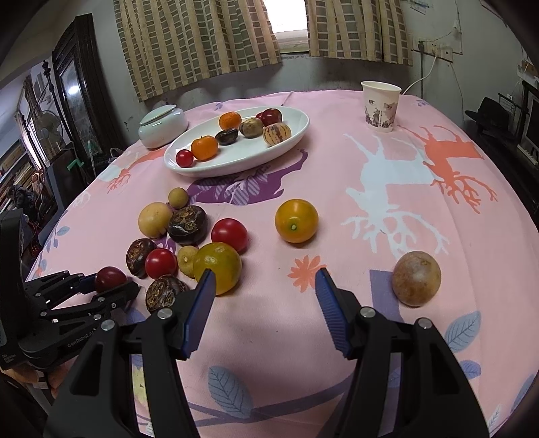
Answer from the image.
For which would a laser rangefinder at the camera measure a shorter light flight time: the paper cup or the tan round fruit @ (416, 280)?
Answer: the tan round fruit
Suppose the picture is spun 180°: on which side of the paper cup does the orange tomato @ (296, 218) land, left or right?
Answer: right
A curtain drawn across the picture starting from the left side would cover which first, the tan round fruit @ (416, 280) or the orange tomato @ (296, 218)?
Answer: the orange tomato
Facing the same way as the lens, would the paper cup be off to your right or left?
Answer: right
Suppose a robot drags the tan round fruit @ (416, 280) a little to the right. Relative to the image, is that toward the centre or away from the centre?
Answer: away from the centre
